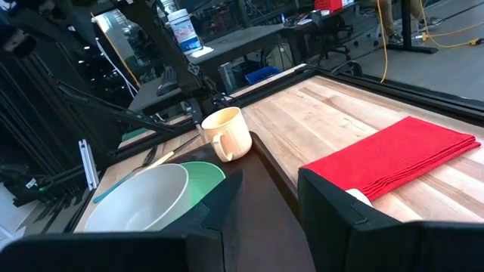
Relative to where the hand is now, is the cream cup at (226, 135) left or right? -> For the cream cup at (226, 135), it's left.
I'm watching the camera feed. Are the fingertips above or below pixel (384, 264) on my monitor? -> In the image, the fingertips are above pixel (384, 264).
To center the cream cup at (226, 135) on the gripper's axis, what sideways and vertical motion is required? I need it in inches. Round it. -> You'd move 2 in to the left and 4 in down.
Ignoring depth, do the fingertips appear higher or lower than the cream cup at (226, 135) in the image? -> In the image, the fingertips appear lower than the cream cup at (226, 135).
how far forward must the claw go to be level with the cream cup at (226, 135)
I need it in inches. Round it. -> 14 in in the pointing direction.
